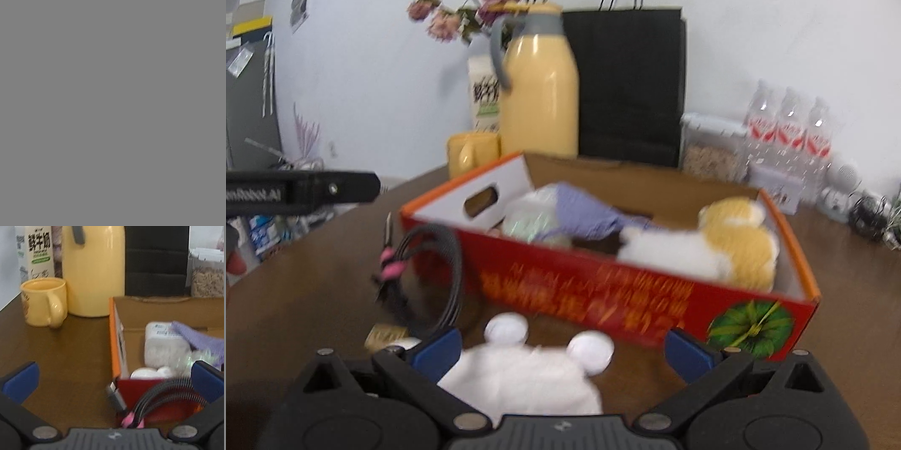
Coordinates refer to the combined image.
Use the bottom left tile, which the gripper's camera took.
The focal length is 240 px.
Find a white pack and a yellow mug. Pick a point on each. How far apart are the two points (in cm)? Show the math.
White pack: at (162, 343), depth: about 33.5 cm
Yellow mug: at (43, 300), depth: about 44.4 cm
Offset in the image plane: about 21.4 cm
Depth offset = 44.4 - 33.5 = 10.9 cm
Distance = sqrt(offset in the image plane^2 + depth offset^2) = sqrt(21.4^2 + 10.9^2) = 24.0 cm
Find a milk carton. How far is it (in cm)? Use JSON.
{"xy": [35, 247], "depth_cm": 54.3}
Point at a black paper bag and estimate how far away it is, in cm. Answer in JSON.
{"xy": [155, 234], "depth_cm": 59.0}
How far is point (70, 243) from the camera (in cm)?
46.4
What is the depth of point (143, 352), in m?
0.39
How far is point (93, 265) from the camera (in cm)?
47.3
